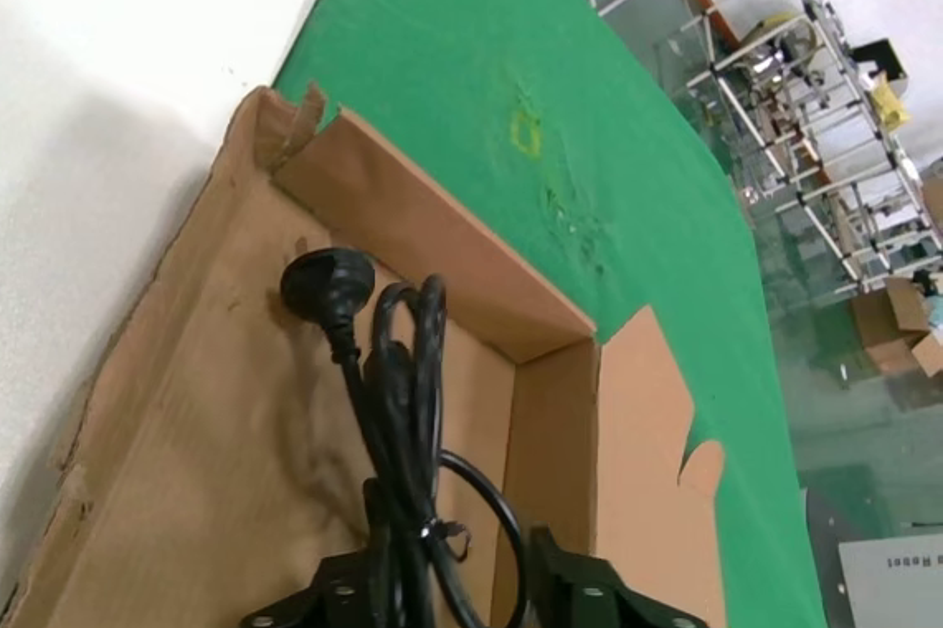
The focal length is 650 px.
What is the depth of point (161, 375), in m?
0.219
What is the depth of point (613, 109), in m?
0.617
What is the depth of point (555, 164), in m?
0.491
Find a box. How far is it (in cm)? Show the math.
Location: (897, 337)
Edges: (880, 291), (912, 369)
Apparent size = √((912 - 880)² + (369 - 291)²) = 84 px
True size ≈ 59.8 cm
Depth = focal length · true size / apparent size = 650 · 59.8 / 84 = 462.7 cm
